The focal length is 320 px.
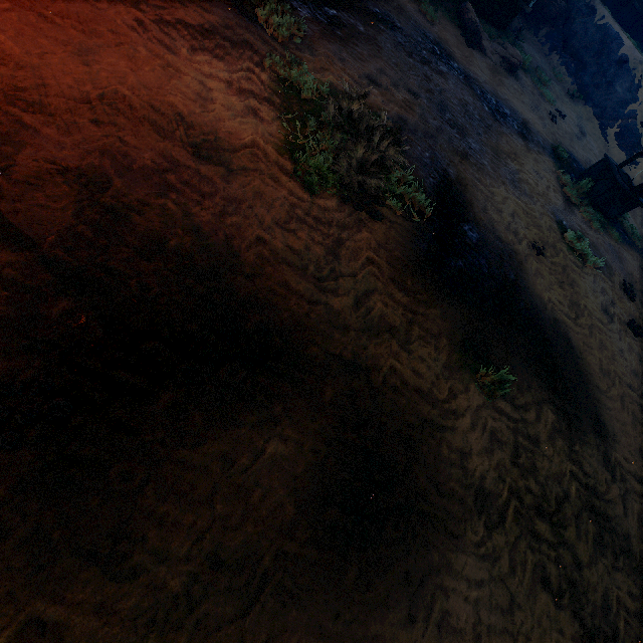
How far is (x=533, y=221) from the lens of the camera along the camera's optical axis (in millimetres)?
7074

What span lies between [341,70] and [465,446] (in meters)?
6.25

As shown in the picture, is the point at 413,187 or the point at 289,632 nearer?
the point at 289,632

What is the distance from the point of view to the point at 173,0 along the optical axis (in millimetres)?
4168

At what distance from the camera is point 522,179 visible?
7.86 metres

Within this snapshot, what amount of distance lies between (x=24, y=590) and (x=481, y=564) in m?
3.58

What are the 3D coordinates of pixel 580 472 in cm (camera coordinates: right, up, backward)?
(356, -208, -443)

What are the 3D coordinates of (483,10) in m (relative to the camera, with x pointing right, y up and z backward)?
(6.50, 12.45, -12.88)

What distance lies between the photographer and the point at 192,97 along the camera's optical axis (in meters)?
3.69

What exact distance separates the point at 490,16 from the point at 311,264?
16.8 m

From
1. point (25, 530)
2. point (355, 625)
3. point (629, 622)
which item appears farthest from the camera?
point (629, 622)

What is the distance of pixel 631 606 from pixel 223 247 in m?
6.34

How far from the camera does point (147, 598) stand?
6.40ft

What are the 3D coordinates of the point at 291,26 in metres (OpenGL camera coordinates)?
(-0.49, 4.88, -5.32)

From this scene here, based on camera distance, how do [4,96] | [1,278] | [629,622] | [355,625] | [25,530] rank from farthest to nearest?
[629,622]
[4,96]
[355,625]
[1,278]
[25,530]

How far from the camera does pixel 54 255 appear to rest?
7.90ft

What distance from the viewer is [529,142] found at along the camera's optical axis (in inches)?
376

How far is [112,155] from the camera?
295 centimetres

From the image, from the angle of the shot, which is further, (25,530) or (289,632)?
(289,632)

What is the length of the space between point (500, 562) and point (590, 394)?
3.71 meters

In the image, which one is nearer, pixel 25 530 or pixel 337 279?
pixel 25 530

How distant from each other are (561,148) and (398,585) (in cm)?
1310

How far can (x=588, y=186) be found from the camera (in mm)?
9469
